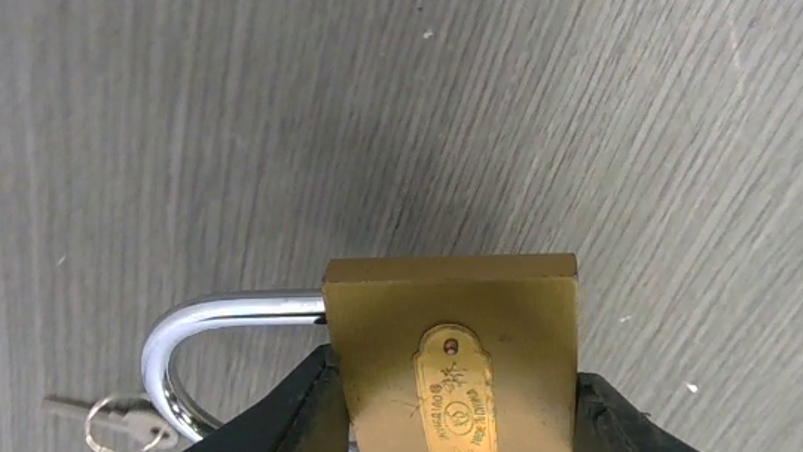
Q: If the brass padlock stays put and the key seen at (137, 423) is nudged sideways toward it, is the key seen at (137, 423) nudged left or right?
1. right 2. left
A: 1
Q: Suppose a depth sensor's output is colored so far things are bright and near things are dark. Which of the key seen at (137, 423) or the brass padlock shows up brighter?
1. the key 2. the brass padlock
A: 1
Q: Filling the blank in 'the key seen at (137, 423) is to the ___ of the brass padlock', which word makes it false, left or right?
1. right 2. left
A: 1
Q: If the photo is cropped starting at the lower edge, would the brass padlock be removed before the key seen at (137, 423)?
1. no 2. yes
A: 1
